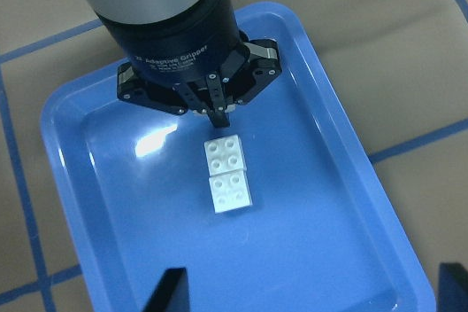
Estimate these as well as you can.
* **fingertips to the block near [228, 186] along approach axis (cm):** 21.2
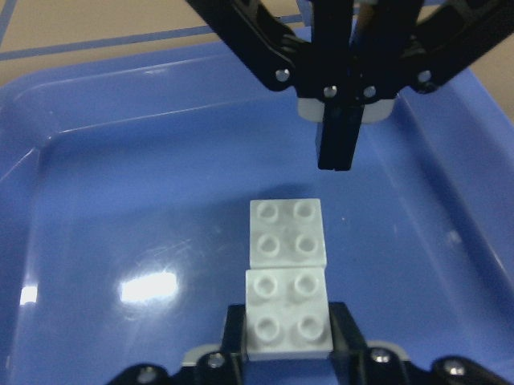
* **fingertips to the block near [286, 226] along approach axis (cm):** 0.6
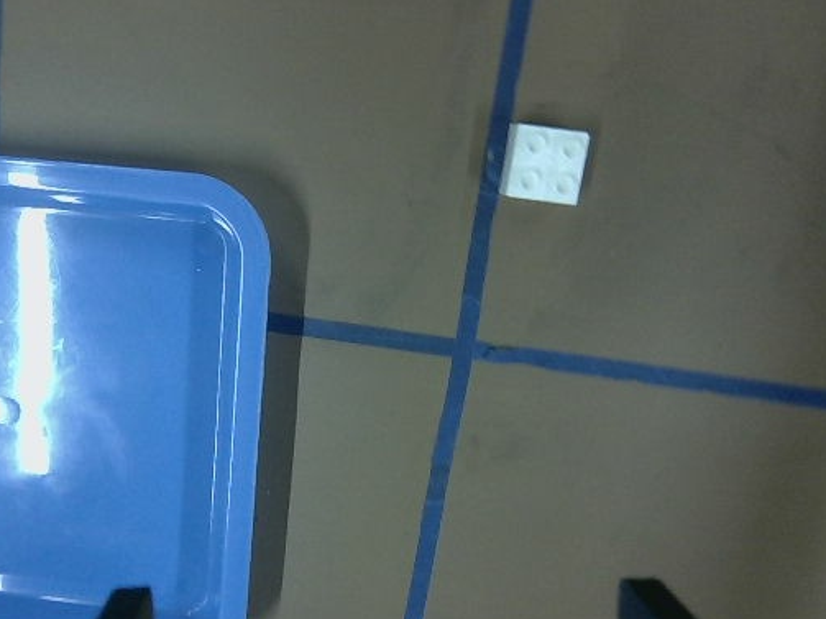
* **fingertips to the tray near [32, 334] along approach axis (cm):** 23.9
